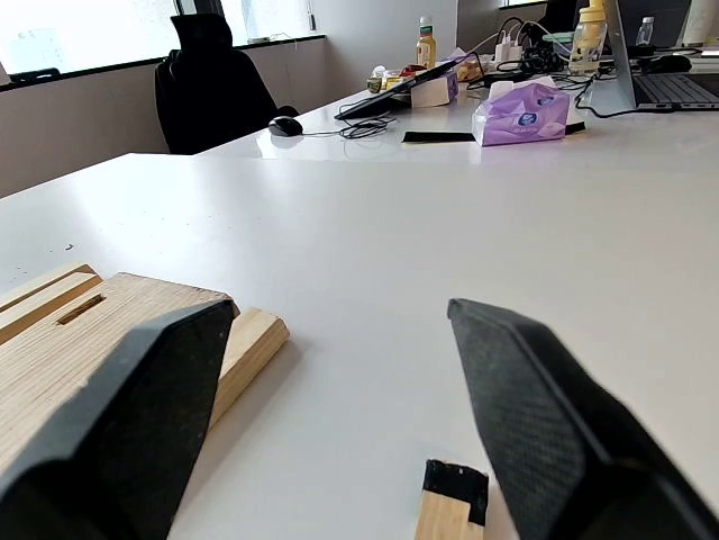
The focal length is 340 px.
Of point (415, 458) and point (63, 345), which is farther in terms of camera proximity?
point (63, 345)

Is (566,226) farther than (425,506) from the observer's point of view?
Yes

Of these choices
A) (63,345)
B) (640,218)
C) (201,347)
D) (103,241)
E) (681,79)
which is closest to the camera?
(201,347)

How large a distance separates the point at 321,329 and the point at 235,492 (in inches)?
4.40

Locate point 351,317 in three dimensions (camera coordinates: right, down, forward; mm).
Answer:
(0, 21, 250)

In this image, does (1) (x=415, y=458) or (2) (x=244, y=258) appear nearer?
(1) (x=415, y=458)

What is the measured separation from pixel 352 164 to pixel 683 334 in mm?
472

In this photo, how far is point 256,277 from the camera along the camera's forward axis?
315 mm

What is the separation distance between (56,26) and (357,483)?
1.876m

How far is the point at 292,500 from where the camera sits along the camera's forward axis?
0.507ft

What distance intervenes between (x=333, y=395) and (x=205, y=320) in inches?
4.95

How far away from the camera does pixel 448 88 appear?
0.838 metres

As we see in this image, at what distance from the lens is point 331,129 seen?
2.632 ft

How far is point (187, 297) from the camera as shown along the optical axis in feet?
0.851

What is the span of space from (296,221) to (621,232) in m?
0.320

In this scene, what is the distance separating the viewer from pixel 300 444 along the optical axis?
17.6cm

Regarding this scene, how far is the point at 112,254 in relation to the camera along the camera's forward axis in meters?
0.396

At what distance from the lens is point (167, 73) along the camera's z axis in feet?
4.145

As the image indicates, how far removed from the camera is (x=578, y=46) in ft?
2.944

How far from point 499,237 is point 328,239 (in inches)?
6.52

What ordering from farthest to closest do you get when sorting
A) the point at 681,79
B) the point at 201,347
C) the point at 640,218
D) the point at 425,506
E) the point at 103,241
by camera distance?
1. the point at 681,79
2. the point at 103,241
3. the point at 640,218
4. the point at 425,506
5. the point at 201,347

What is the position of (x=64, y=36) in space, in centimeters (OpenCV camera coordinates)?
(-108.6, -96.0, 126.3)

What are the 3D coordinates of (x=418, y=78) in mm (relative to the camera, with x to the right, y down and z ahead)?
(153, -475, 771)
